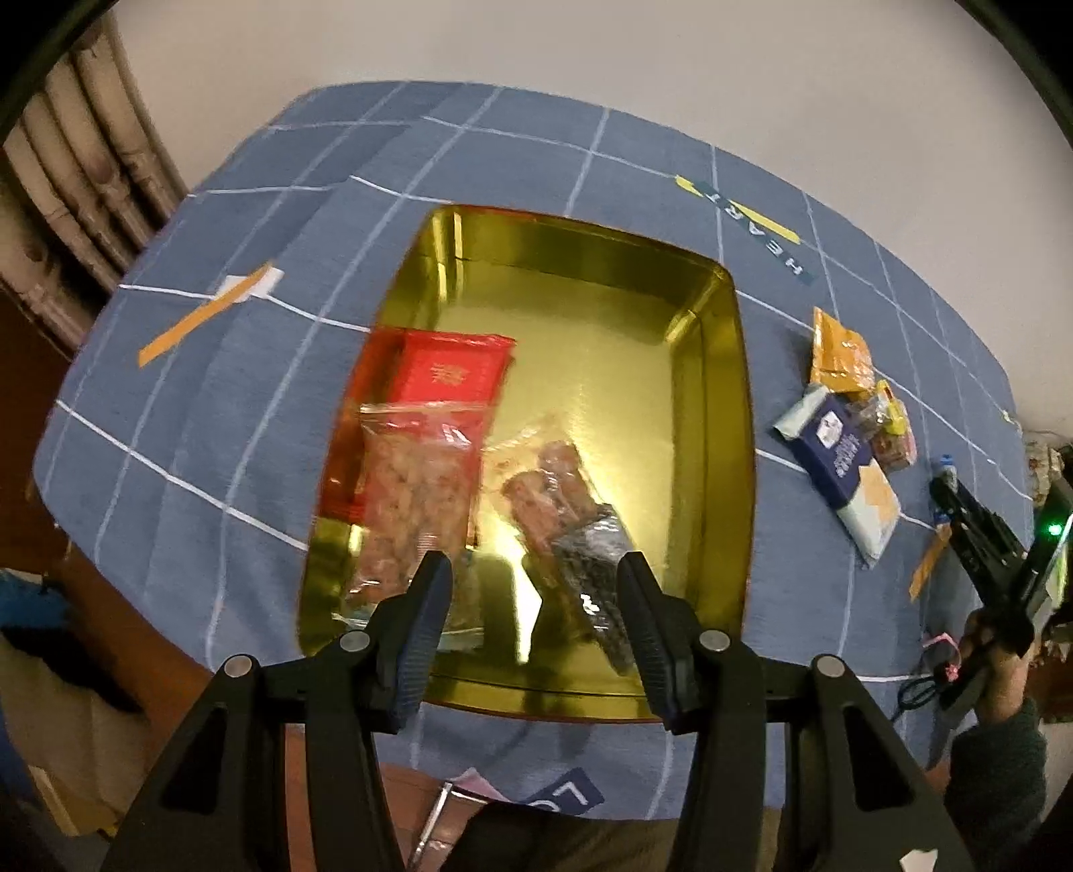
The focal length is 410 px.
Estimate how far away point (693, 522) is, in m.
0.206
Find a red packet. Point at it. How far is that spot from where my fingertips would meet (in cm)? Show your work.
Where the fingertips would meet: pixel (533, 563), depth ≈ 13.1 cm
Red packet: pixel (441, 367), depth ≈ 19.8 cm
Ahead = object depth − fingertip depth = 19.8 − 13.1 = 6.7 cm
Right of the fingertips ≈ -4.6 cm
Down from the fingertips ≈ -7.8 cm
Straight-line distance = √(ahead² + right² + down²) = √(6.7² + (-4.6)² + (-7.8)²) = 11.3 cm
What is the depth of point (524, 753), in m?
0.158
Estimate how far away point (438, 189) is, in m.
0.266
